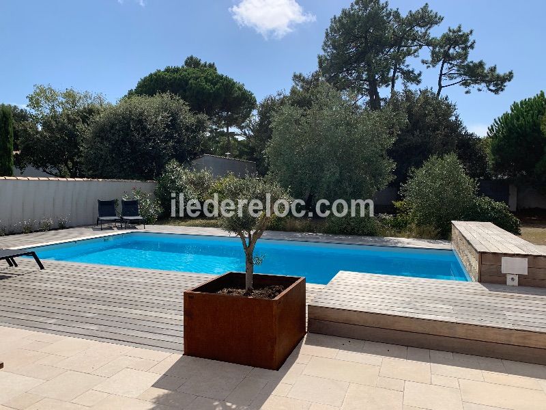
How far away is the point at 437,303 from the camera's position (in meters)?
3.80

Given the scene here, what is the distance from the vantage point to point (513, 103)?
18750 mm

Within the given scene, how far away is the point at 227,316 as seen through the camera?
2.98 metres

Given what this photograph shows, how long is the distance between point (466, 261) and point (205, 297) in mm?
5349

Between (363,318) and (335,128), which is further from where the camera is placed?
(335,128)

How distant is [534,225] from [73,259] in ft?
55.3

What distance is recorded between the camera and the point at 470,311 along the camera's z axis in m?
3.54

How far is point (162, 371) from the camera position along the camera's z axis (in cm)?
290

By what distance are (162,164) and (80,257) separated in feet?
26.8

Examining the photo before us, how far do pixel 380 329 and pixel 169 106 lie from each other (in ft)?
51.9

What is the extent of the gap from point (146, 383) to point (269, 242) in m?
7.85

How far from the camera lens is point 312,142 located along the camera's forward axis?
12.3 metres

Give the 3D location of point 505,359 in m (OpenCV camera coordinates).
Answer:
(1.98, 1.31, 3.15)

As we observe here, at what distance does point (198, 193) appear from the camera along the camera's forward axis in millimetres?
14461

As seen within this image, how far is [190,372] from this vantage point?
9.44 feet

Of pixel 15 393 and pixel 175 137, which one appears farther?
pixel 175 137

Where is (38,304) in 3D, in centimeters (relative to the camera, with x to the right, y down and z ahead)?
(-283, 120, 447)

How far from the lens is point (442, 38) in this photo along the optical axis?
21.2 meters

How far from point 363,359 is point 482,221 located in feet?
27.1

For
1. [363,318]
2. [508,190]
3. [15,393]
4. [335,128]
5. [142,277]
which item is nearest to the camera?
[15,393]

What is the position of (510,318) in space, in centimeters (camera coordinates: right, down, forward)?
(215, 103, 336)

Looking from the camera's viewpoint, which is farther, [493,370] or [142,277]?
[142,277]

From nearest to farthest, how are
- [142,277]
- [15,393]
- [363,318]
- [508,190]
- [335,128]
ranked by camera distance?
[15,393] → [363,318] → [142,277] → [335,128] → [508,190]
